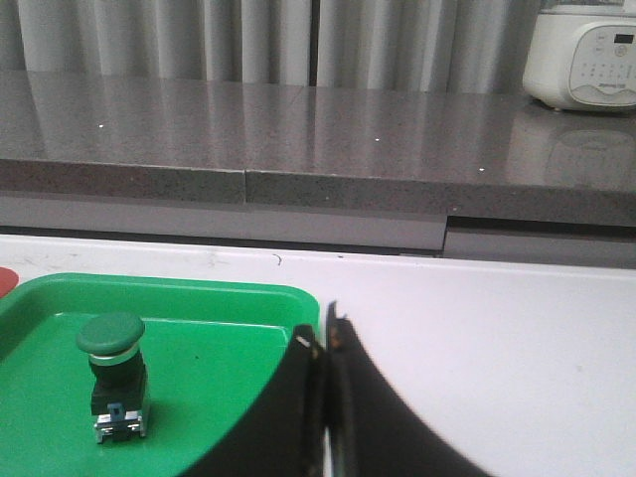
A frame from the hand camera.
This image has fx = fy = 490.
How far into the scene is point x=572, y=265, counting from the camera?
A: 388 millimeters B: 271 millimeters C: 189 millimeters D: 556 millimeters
D
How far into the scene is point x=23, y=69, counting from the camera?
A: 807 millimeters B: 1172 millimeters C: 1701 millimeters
B
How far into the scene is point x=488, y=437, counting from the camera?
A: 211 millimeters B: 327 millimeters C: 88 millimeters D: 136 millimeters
B
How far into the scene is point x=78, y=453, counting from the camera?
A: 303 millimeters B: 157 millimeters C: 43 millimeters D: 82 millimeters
A
